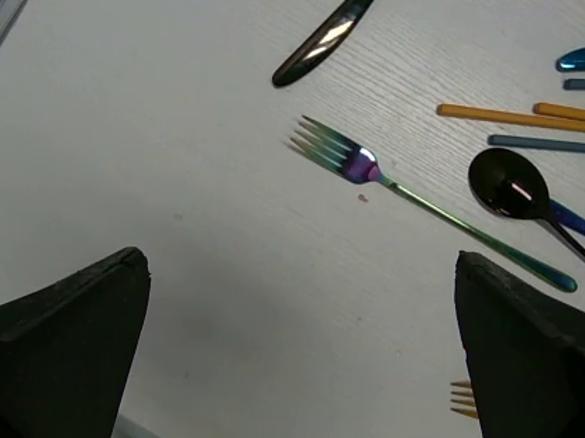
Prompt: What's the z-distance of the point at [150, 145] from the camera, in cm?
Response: Approximately 36.4 cm.

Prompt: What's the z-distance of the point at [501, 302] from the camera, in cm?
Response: Approximately 10.8 cm.

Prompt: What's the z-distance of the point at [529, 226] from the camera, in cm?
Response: Approximately 35.8 cm.

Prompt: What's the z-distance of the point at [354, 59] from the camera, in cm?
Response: Approximately 35.4 cm.

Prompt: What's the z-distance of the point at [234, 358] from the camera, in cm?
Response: Approximately 37.2 cm.

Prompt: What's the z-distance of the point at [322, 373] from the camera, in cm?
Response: Approximately 37.1 cm.

